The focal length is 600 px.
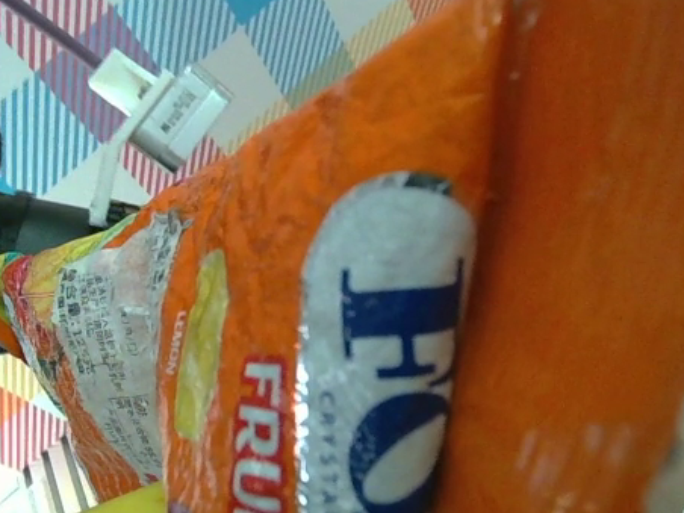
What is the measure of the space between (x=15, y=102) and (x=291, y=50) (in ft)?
0.89

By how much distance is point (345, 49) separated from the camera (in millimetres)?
647

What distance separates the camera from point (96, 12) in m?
0.48

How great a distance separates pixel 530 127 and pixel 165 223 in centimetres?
5.6

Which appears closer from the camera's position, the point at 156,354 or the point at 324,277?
the point at 324,277

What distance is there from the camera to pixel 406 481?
0.05 m

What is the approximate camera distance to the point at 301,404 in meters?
0.05

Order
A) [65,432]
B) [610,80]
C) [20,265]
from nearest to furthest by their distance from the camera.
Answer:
[610,80]
[20,265]
[65,432]

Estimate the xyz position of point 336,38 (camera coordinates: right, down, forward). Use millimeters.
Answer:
(-7, -230, 635)

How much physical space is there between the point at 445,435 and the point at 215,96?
0.22 m

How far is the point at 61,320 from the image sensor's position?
98 mm

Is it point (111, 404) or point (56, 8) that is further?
point (56, 8)

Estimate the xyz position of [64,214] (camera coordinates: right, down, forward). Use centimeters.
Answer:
(-11.6, -1.8, 23.8)

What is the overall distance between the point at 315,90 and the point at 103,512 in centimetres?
61.9

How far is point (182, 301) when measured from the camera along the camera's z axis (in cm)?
6.9

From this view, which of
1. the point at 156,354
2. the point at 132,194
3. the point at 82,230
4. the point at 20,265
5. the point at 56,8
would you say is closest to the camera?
the point at 156,354

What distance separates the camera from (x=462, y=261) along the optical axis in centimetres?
5.1

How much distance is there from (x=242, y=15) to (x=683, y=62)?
0.57 m

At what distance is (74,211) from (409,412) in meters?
0.23

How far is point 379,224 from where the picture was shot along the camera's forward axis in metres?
0.05

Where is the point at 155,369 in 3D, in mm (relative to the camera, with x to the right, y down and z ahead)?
(-28, 17, 87)

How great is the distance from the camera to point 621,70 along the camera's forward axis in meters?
0.04

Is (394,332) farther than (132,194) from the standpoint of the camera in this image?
No
